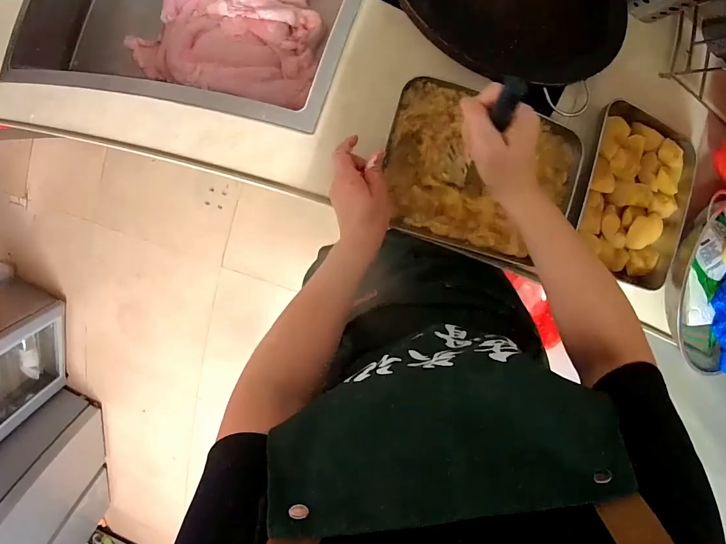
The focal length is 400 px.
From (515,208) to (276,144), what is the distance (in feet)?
1.07

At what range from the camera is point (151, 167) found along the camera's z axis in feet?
4.17

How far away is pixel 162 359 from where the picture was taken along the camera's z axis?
59.26 inches

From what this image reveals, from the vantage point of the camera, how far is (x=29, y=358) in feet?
4.25

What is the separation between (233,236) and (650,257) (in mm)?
1245

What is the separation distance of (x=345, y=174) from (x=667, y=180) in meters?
0.50

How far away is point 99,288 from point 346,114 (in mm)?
1448

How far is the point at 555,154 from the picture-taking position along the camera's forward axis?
49.7 cm

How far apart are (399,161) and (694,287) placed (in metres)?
0.51

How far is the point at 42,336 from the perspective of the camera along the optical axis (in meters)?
1.33

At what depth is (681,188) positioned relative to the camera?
1.568 ft

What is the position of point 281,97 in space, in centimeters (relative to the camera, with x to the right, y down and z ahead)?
(-13.5, -29.7, 62.4)

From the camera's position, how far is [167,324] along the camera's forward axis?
1.46 metres

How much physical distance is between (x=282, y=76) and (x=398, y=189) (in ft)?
1.01

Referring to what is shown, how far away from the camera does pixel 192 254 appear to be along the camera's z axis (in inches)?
53.79

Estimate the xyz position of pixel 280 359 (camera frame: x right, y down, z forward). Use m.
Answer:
(-0.076, 0.080, 0.359)

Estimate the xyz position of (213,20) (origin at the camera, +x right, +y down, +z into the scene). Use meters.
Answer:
(-0.258, -0.448, 0.566)

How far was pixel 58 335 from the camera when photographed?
1390 mm
